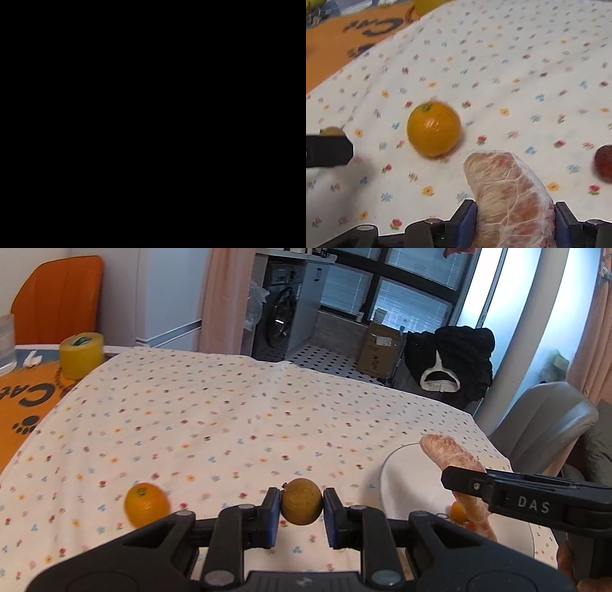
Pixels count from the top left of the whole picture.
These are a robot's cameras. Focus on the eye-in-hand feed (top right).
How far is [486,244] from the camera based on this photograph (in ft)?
0.390

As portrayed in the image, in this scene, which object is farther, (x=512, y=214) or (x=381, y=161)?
(x=381, y=161)

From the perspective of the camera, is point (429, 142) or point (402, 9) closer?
point (429, 142)

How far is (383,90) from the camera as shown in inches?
11.29

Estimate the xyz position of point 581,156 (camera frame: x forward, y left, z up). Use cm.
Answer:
(19.9, -8.3, -2.2)

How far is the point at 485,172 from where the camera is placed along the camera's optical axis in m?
0.152

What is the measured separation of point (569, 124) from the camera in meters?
0.223

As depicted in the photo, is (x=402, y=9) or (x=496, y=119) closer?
(x=496, y=119)

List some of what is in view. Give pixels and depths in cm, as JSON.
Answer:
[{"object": "peeled citrus segment", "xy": [507, 187], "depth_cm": 13.9}]

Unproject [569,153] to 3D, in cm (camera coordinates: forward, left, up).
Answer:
(20.4, -7.5, -2.1)

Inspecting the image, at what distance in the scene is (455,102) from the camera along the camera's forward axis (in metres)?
0.268

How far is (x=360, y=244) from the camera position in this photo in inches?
3.21

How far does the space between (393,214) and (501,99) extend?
0.424 feet

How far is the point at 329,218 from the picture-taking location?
19.7 centimetres

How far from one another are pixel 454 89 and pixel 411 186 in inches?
4.32

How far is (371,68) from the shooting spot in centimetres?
34.2

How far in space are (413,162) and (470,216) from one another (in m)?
0.110

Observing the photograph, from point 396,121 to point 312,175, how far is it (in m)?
0.086
